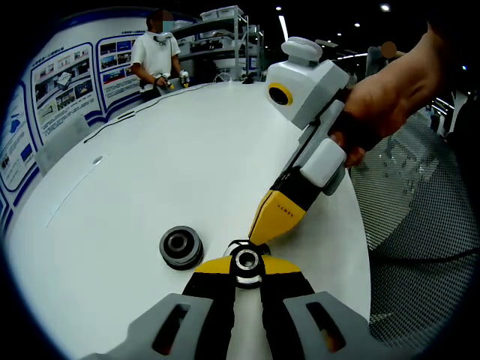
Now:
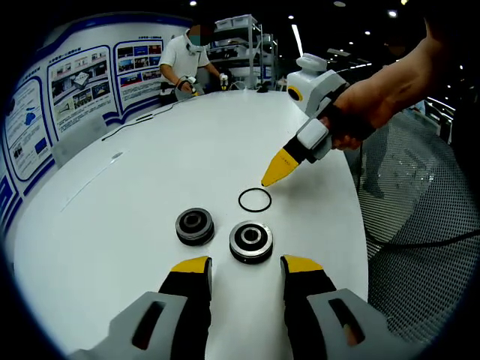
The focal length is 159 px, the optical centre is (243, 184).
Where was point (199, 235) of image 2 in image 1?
[186, 261]
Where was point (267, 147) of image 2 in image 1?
[256, 144]
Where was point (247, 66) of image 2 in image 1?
[232, 57]
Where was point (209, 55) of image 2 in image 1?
[193, 48]
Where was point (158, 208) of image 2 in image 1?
[140, 223]
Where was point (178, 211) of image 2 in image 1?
[162, 228]
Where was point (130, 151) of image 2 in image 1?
[111, 154]
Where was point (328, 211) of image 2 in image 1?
[328, 220]
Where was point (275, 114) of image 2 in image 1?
[263, 106]
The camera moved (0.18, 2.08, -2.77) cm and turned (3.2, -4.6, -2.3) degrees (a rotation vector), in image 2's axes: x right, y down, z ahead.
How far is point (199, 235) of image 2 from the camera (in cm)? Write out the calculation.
Same point in image 1: (186, 261)
Lens distortion: too large to triangulate
Depth by eye ≈ 15.1 cm
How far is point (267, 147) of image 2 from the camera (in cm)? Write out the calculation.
Same point in image 1: (256, 144)
Lens distortion: small
Without the rotation = (256, 144) rotated by (-3.2, 4.6, 2.3) degrees = (270, 154)
Disparity in y = 154 - 147 = 7 px, too small to triangulate
Depth by eye ≈ 33.6 cm
